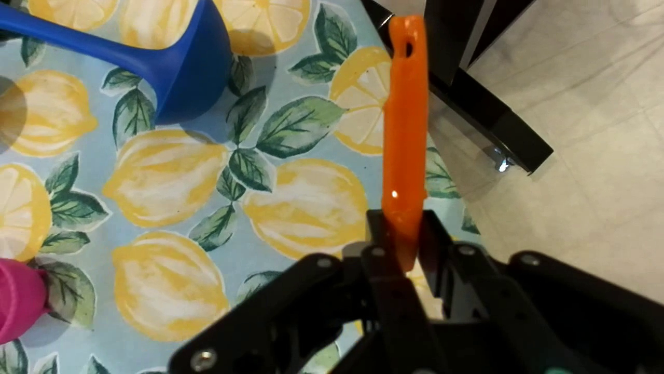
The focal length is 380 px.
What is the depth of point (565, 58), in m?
1.022
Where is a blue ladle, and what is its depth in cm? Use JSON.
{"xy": [185, 70], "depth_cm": 21.0}
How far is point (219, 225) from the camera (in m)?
0.256
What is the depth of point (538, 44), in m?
1.038
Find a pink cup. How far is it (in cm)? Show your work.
Location: (22, 279)
Edges: (24, 264), (24, 332)
Size in the image = 332 - 264 = 68 px
Actual size ≈ 4.3 cm
Distance from the camera = focal length * actual size / size in the image = 380 * 4.3 / 68 = 24.0 cm
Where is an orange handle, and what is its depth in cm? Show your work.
Location: (406, 104)
Edges: (384, 143), (426, 144)
Size in the image = sqrt((426 - 384)^2 + (144 - 143)^2) = 42 px
Actual size ≈ 1.7 cm
Distance from the camera = focal length * actual size / size in the image = 380 * 1.7 / 42 = 15.4 cm
